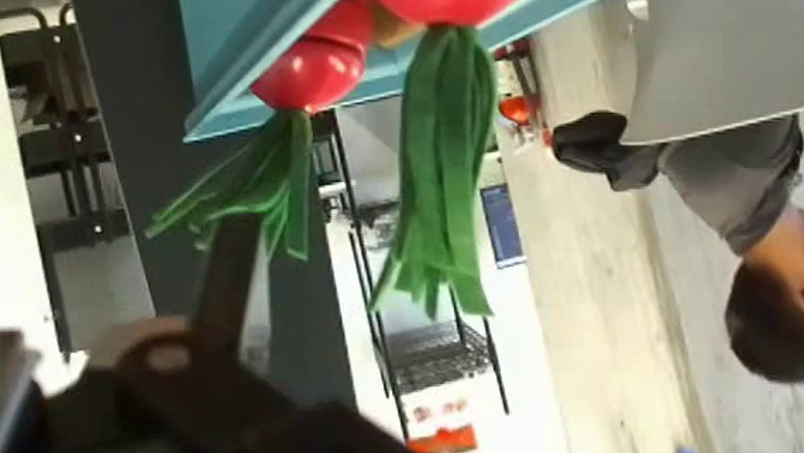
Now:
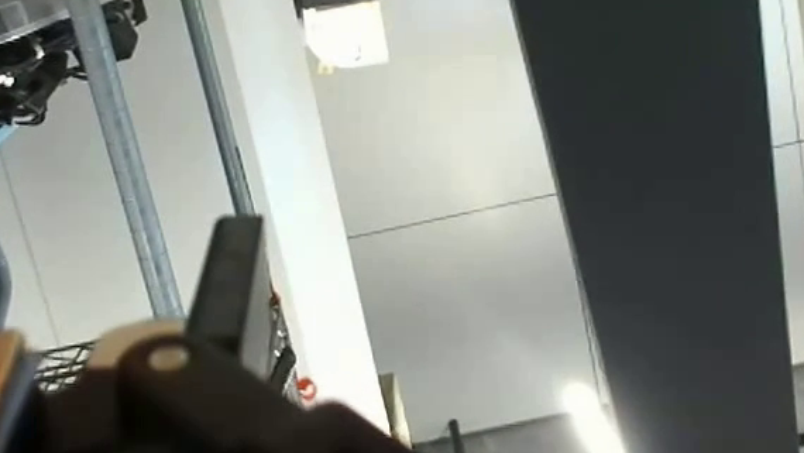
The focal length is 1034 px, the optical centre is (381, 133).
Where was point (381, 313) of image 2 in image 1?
out of view
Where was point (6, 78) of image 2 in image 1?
out of view
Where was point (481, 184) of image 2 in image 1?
out of view
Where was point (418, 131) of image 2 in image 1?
out of view
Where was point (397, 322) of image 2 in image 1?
out of view
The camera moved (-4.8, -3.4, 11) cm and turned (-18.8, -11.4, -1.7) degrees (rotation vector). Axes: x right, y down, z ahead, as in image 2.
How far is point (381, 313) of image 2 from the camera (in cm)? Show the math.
Match in image 1: out of view, so can't triangulate
Estimated depth ≈ 369.5 cm
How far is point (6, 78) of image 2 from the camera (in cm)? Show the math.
Match in image 1: out of view, so can't triangulate
Estimated depth ≈ 91.4 cm
